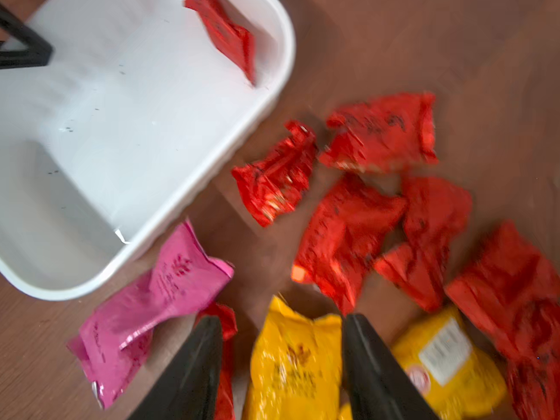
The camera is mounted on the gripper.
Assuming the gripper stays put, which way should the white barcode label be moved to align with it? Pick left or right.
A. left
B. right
A
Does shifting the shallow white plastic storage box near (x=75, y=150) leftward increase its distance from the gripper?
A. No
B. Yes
B
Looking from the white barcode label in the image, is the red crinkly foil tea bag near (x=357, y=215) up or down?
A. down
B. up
B
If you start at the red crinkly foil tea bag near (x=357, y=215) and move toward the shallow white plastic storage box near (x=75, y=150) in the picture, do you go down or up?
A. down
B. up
B
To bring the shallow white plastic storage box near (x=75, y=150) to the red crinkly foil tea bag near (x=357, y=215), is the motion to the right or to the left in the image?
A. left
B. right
B
